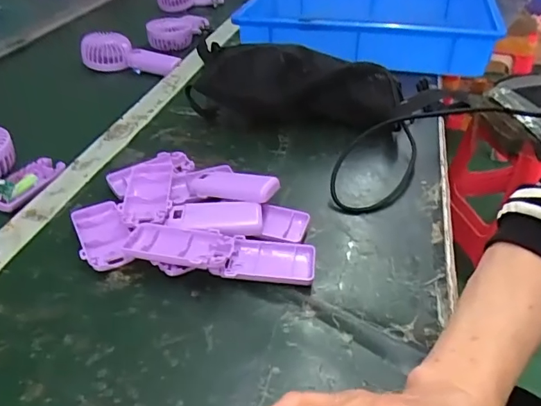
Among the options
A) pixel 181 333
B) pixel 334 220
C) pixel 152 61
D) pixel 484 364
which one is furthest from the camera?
pixel 152 61

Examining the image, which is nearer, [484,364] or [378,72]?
[484,364]

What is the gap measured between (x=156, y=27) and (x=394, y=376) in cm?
87.0

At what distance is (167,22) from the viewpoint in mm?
1025

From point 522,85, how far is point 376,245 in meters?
1.069

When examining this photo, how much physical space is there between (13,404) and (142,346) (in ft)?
0.309

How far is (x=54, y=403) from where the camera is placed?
0.325 m

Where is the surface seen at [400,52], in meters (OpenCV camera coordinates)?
(0.209, -0.241, 0.760)

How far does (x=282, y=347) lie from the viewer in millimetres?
362

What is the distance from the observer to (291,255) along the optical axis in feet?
1.414

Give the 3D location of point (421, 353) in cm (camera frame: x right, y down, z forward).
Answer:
(11.3, 11.2, 35.3)

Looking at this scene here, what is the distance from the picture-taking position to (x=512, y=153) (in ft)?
3.948

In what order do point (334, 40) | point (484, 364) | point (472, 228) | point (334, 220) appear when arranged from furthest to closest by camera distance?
point (472, 228) → point (334, 40) → point (334, 220) → point (484, 364)

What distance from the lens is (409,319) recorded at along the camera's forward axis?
383mm

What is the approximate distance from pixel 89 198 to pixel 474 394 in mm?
428

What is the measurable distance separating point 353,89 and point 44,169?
0.411 meters

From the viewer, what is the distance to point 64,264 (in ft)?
1.433

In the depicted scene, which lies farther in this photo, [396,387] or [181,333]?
[181,333]

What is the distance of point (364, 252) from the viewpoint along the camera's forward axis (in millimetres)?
448

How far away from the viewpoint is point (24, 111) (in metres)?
0.983

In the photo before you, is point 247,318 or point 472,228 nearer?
point 247,318

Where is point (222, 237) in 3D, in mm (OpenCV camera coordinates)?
(-44, 31, 424)

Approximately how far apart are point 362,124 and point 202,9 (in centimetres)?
91.1
